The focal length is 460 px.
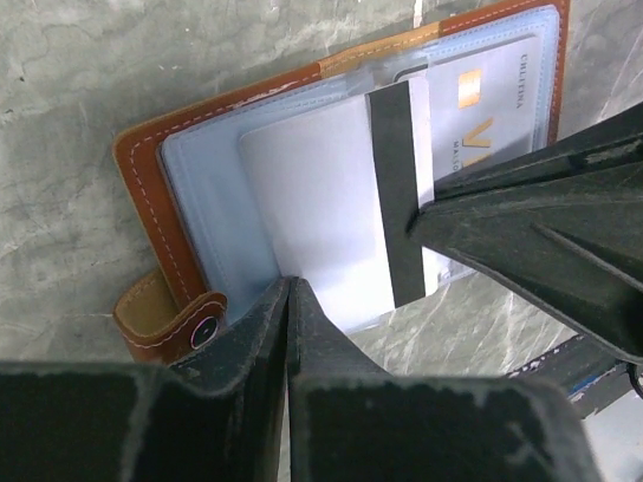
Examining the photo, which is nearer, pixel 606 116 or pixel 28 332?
pixel 28 332

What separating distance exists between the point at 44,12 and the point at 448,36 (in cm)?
10.8

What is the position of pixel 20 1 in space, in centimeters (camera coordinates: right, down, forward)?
(-5.9, -4.7, 8.8)

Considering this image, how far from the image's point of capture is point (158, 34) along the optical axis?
0.104m

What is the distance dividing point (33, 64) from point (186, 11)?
0.035 metres

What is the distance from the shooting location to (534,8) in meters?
0.147

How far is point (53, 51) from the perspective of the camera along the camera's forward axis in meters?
0.094

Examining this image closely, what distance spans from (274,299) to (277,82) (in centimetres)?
5.7

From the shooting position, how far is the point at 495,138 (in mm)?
160

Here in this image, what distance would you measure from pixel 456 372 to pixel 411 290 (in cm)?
10.4

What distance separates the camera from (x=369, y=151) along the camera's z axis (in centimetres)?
13.4

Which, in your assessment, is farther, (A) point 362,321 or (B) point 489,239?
(A) point 362,321

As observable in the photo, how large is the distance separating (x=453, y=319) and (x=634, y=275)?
10.2 cm

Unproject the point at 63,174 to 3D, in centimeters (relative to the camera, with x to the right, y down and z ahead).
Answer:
(-6.0, -1.6, 10.5)

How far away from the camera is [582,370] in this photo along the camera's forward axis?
1.153ft

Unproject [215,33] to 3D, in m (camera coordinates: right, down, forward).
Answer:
(-0.026, -0.050, 0.110)

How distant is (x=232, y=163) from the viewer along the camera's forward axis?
11.9 centimetres

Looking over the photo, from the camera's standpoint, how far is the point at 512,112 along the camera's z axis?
0.158 m

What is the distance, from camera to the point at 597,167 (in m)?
0.134

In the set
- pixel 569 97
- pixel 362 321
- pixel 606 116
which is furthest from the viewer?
pixel 606 116

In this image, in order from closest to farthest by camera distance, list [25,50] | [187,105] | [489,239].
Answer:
1. [25,50]
2. [187,105]
3. [489,239]

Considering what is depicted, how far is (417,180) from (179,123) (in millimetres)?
75

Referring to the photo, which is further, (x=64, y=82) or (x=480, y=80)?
(x=480, y=80)
